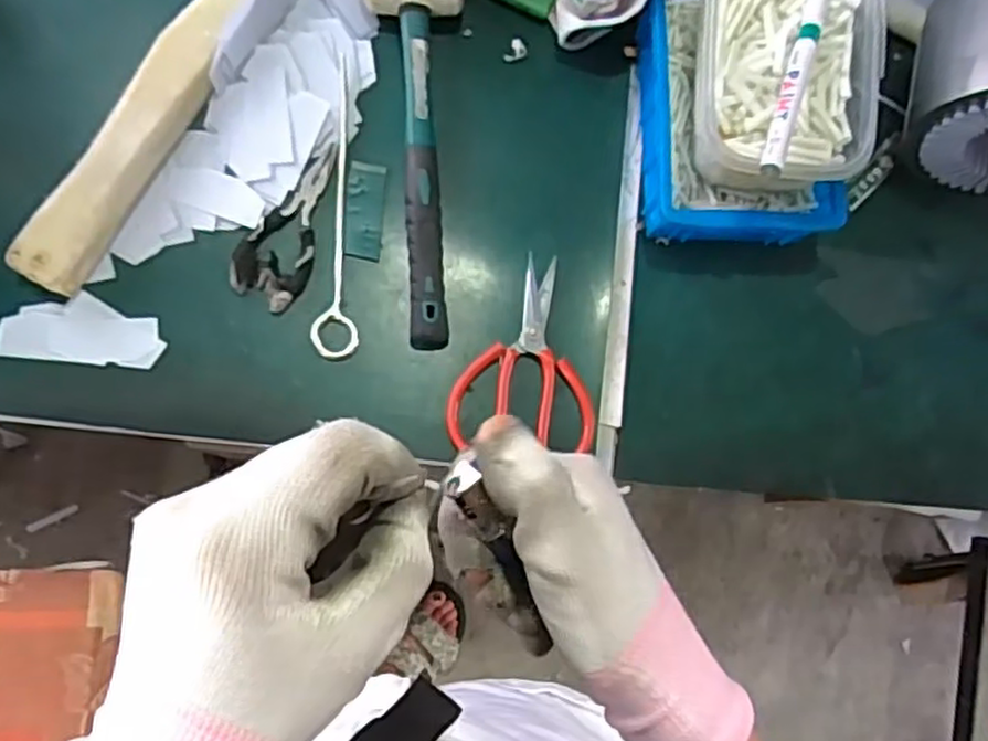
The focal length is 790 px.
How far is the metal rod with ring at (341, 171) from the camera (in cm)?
57.5
